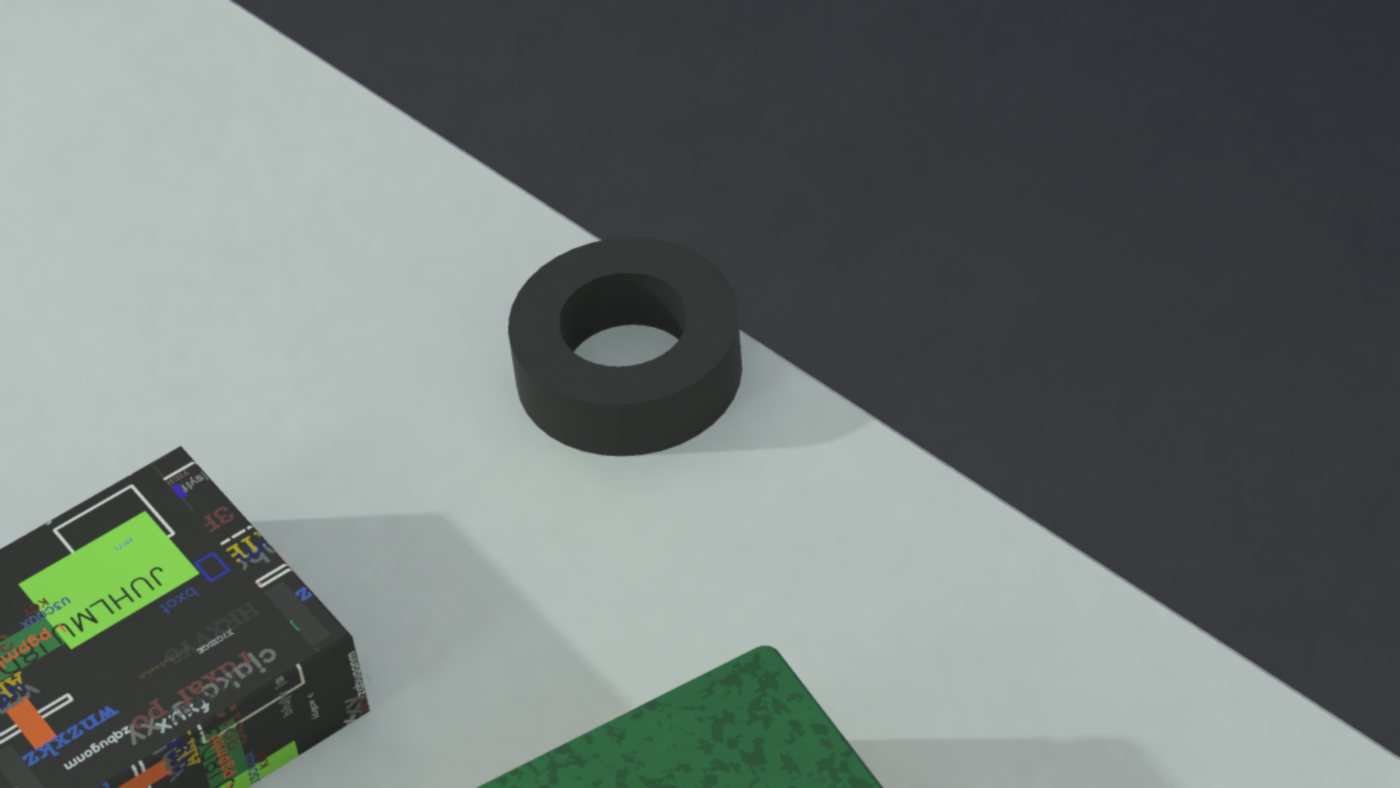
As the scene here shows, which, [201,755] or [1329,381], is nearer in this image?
[201,755]

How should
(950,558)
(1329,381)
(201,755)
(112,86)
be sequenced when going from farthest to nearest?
(1329,381)
(112,86)
(950,558)
(201,755)

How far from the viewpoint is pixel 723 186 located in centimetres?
203.3

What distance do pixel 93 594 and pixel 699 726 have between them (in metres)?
0.146

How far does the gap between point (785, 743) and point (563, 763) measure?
4.7cm

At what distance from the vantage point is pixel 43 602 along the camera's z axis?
696 millimetres

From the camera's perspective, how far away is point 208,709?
672 millimetres

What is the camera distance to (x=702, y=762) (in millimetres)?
646

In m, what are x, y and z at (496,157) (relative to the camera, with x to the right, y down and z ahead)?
(-0.137, -0.159, 2.065)

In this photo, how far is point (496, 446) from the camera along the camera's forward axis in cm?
75.9

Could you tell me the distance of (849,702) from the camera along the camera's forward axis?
2.295 ft

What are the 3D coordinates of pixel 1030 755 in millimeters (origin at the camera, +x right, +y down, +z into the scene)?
(74, 81, 687)

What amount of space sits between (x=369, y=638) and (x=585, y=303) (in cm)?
10.7

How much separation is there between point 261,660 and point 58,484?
0.106 meters

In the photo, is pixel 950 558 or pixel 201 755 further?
pixel 950 558

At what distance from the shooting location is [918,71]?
209.8 cm

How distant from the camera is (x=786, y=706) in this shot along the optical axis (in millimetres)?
655

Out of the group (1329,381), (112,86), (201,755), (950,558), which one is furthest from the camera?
(1329,381)

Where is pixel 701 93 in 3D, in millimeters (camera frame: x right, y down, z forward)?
(1, -205, 2096)

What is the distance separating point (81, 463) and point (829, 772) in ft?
0.742

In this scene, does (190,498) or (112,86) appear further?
(112,86)

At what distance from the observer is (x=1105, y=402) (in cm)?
188.4

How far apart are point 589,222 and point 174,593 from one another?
1.333 meters
